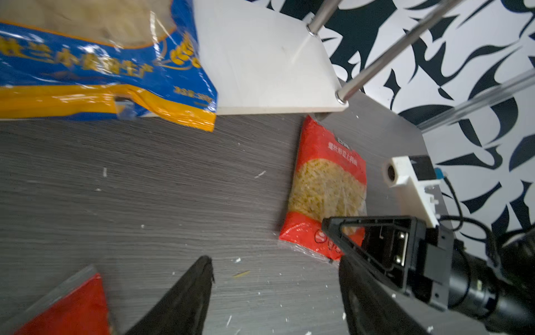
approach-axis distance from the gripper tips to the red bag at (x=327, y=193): 0.19 m
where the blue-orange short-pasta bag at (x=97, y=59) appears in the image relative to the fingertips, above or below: above
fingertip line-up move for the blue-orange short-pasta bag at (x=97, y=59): 0.13 m to the left, then 0.09 m up
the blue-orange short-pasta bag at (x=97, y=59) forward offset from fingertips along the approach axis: 0.10 m
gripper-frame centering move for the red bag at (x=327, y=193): 0.09 m to the right, then 0.09 m down
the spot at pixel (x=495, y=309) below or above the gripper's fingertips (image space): below
